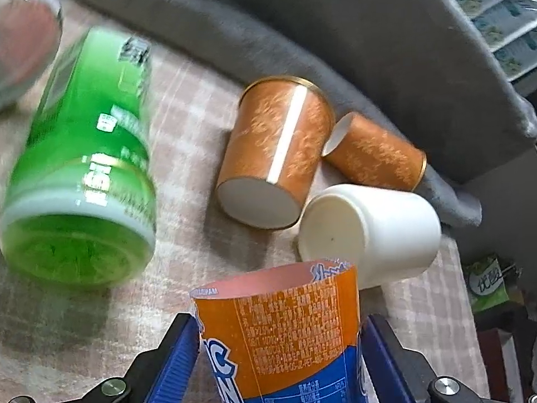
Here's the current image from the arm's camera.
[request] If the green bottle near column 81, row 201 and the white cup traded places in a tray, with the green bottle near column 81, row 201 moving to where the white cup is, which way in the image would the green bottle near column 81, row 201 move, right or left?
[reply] right
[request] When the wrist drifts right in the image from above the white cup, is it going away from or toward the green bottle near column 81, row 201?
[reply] away from
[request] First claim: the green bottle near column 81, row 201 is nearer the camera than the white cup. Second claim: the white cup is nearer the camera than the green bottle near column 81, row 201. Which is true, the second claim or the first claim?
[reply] the first claim
